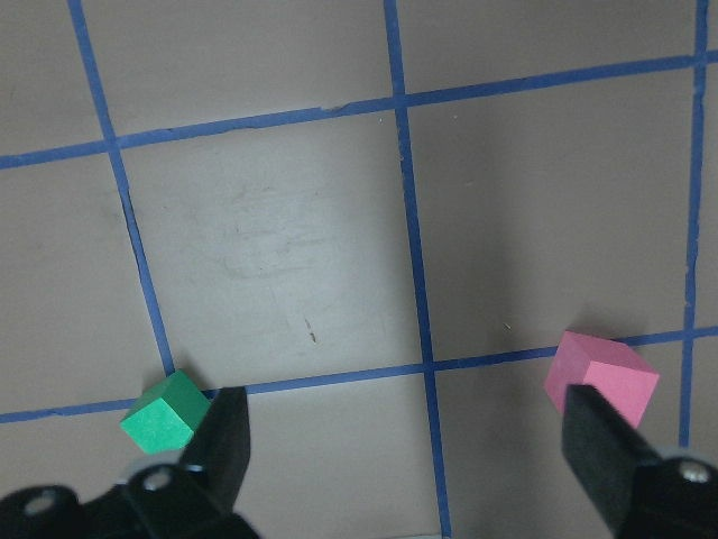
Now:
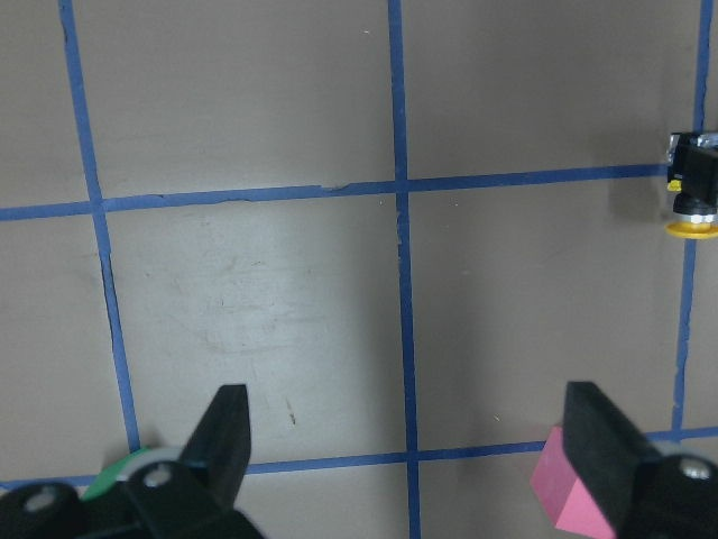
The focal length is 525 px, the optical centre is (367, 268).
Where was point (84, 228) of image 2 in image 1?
[102, 166]
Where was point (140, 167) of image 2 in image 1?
[148, 103]
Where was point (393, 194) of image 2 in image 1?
[391, 111]
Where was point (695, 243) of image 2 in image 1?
[701, 138]
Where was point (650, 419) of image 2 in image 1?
[663, 319]
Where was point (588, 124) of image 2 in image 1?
[585, 22]
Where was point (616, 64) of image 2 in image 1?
out of view
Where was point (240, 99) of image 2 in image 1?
[236, 26]
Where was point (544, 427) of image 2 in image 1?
[556, 333]
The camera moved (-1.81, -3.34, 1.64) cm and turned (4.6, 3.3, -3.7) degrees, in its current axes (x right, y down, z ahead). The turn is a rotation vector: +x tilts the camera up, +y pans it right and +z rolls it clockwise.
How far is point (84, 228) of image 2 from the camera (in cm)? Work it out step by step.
Match in image 1: (102, 166)
Lens distortion: small
Corrected for the turn = (102, 166) rotated by (-4.6, -3.3, 3.7) degrees = (73, 189)
Parallax in y = 189 - 228 = -39 px
Pixels from centre = 189 - 268 = -79 px
Depth = (focal length * move down - pixels from centre * move ahead) / parallax = (525 * (-3.34) - (-79) * 1.64) / (-39) = (-1753.5 - (-129.56)) / (-39) = -1623.94 / (-39) = 41.6 cm
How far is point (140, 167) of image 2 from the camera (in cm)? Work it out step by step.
Match in image 1: (148, 103)
Lens distortion: small
Corrected for the turn = (148, 103) rotated by (-4.6, -3.3, 3.7) degrees = (127, 130)
Parallax in y = 130 - 167 = -37 px
Pixels from centre = 130 - 268 = -138 px
Depth = (focal length * move down - pixels from centre * move ahead) / parallax = (525 * (-3.34) - (-138) * 1.64) / (-37) = (-1753.5 - (-226.32)) / (-37) = -1527.18 / (-37) = 41.3 cm
